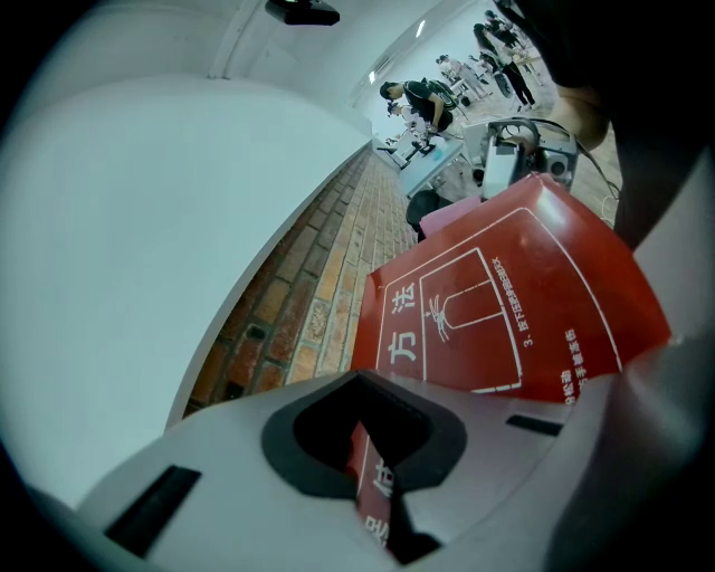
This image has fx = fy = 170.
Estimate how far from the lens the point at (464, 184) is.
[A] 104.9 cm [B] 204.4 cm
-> B
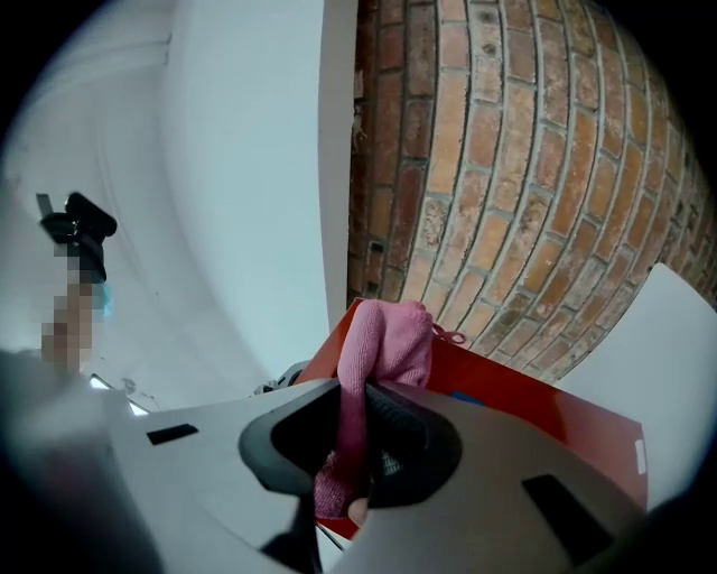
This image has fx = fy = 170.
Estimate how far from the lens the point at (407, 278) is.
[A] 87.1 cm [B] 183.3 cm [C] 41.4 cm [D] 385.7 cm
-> C
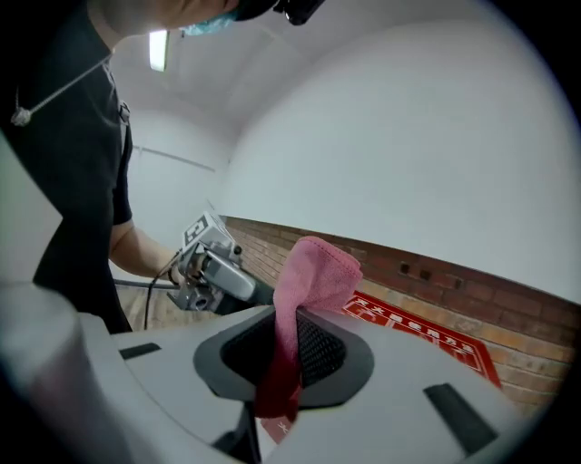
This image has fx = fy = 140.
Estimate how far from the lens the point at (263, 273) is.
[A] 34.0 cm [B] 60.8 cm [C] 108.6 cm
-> C
